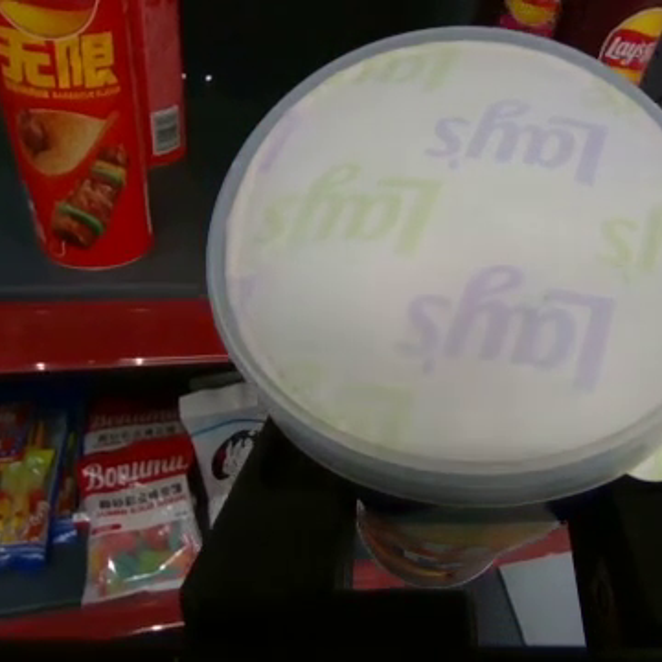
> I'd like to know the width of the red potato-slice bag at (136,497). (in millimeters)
~107 millimeters.
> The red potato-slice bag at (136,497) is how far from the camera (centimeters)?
~68.0 centimeters.
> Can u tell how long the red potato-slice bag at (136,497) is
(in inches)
~6.4 inches.
